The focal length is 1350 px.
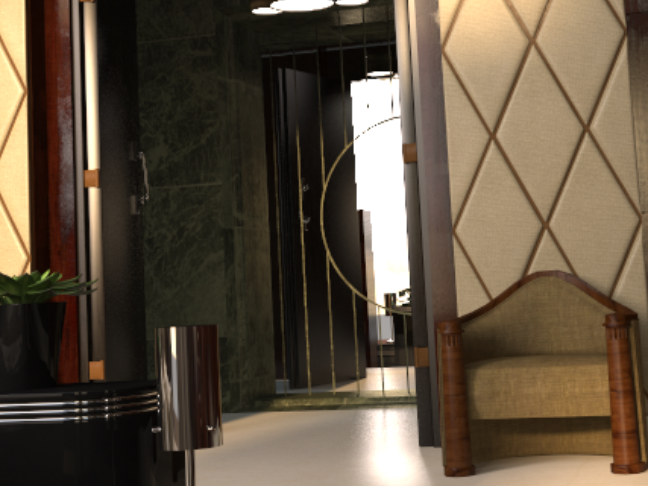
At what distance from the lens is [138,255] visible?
5504mm

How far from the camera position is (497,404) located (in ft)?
12.4

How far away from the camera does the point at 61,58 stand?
486cm

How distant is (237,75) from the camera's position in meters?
6.40

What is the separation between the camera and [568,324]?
159 inches

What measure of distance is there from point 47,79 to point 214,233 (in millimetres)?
1557

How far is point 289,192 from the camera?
6.49m

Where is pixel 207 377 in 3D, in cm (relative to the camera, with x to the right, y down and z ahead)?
(-17, 20, 203)

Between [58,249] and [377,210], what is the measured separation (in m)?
1.93

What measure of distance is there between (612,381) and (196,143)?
3.08m

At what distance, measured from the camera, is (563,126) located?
420 cm

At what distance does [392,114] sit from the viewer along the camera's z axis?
635cm

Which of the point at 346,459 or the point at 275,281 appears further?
the point at 275,281

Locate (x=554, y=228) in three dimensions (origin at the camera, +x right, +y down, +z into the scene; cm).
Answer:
(72, -5, 420)

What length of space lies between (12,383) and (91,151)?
103 inches

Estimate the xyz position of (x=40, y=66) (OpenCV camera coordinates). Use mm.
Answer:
(-1025, -639, 4852)

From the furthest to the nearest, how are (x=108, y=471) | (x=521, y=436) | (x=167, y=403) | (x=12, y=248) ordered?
(x=12, y=248) → (x=521, y=436) → (x=108, y=471) → (x=167, y=403)

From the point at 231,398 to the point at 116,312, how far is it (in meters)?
1.33

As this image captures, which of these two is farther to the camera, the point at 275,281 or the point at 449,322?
the point at 275,281

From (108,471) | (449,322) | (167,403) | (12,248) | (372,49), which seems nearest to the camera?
(167,403)

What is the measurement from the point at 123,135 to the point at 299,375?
67.1 inches

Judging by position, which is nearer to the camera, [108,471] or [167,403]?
[167,403]

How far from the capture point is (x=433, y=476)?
150 inches
